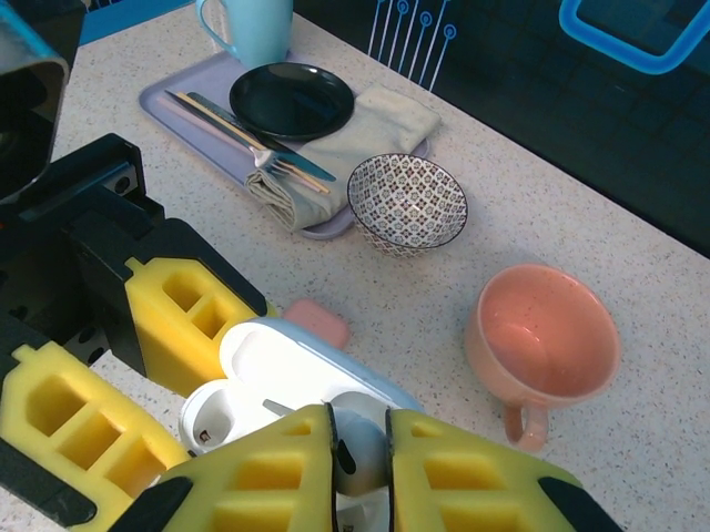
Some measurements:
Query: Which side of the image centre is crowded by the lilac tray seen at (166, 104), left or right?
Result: left
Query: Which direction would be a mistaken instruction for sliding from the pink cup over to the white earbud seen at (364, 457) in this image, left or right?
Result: right
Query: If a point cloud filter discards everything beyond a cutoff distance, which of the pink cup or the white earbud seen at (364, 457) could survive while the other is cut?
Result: the white earbud
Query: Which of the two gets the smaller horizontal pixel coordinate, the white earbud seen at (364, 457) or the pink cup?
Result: the white earbud
